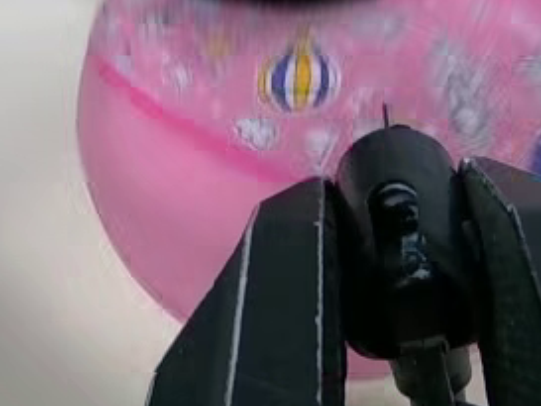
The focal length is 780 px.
The camera sees the spot at pixel <207, 335> at a depth of 7.0 cm.
The straight-line distance between the spot at pixel <476, 242> and the spot at pixel <506, 4> is 14.4 cm.
Judging by eye, the spot at pixel <476, 242> is 8.8 cm from the camera.
Straight-line distance, the spot at pixel <207, 335> to the spot at pixel <532, 313>: 2.9 cm.
Relative to the camera, the spot at pixel <318, 92> sits at a depth of 20.0 cm.
The spot at pixel <230, 278> appears at a camera distance of 7.6 cm.
